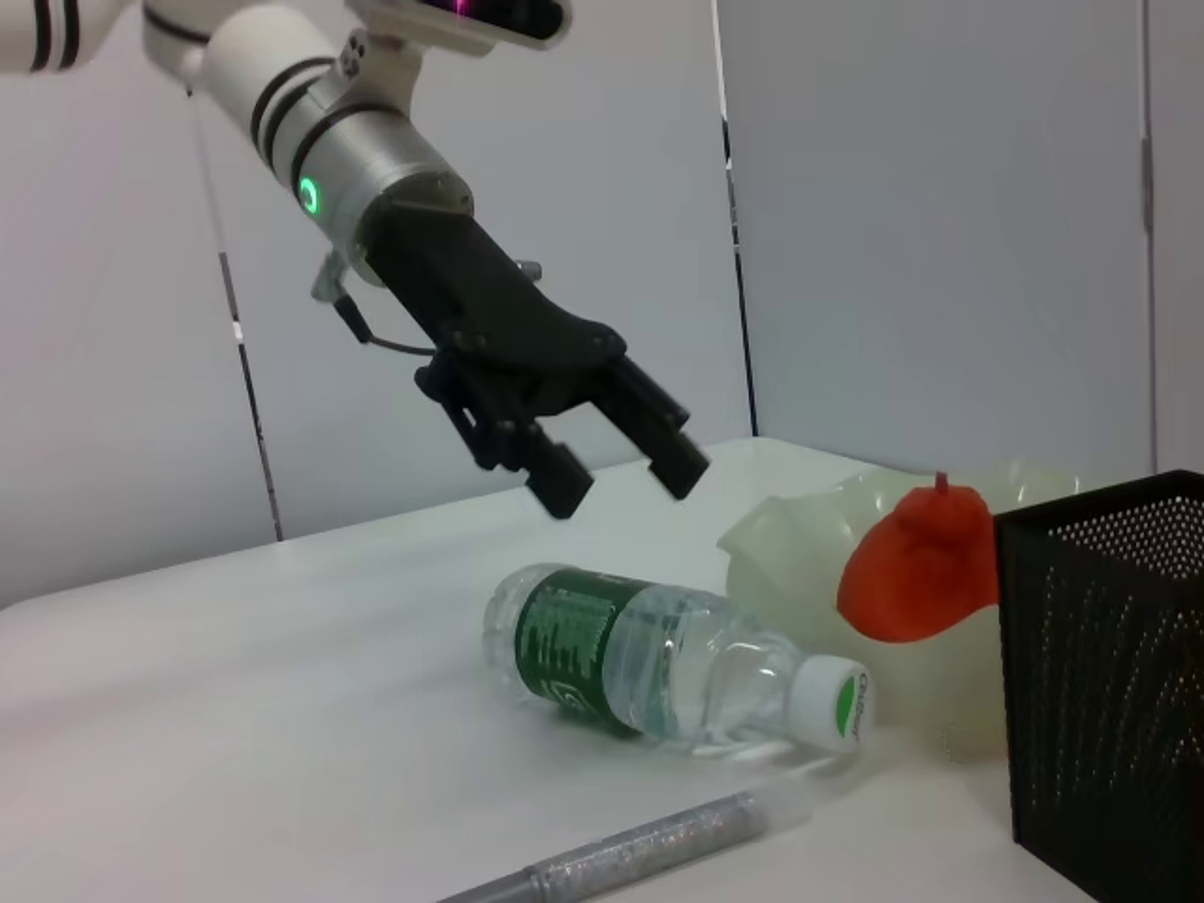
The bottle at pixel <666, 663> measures 6.0 cm across.
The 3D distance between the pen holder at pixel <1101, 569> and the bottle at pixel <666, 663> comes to 17.9 cm.
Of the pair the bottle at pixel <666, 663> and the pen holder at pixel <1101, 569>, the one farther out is the bottle.
